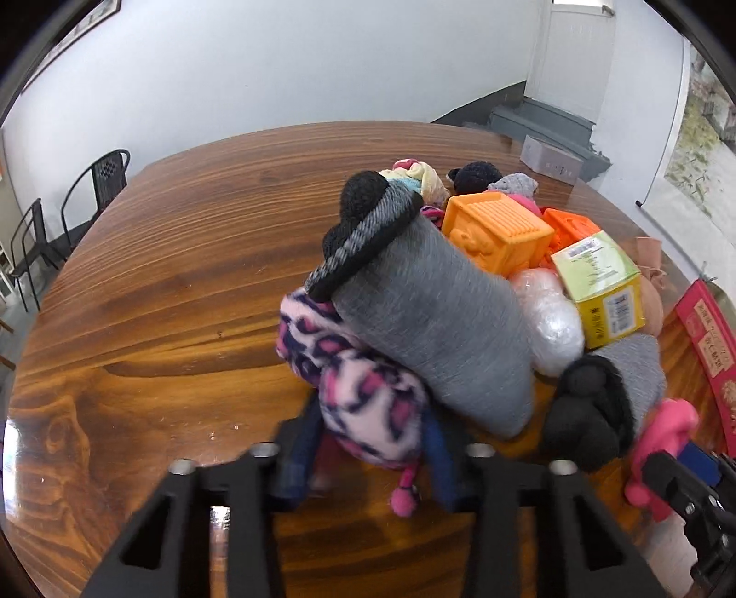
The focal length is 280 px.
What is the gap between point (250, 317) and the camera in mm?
160

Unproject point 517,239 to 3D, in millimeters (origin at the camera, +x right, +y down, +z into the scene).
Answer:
(80, -47, 138)

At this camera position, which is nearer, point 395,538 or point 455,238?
point 395,538

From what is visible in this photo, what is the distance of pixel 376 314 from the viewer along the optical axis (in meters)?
0.09

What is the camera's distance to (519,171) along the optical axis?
1.291ft

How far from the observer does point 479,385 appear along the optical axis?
95mm

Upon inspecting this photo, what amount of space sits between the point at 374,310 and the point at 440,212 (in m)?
0.12

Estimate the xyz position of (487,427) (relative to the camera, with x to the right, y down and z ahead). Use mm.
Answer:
(49, 44, 107)

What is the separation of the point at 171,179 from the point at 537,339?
51.3cm

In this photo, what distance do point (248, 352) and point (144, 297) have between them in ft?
0.38

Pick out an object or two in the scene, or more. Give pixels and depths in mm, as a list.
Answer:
- round wooden table [184, 276]: 181 mm
- plastic-wrapped ball [548, 318]: 125 mm
- long grey sock [433, 331]: 90 mm
- yellow-green carton [603, 290]: 111 mm

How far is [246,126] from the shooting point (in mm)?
1288

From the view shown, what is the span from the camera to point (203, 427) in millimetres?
115

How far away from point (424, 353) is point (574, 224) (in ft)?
0.57

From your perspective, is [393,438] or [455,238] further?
[455,238]

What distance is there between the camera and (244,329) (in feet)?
0.51

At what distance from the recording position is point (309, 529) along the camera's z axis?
92 millimetres
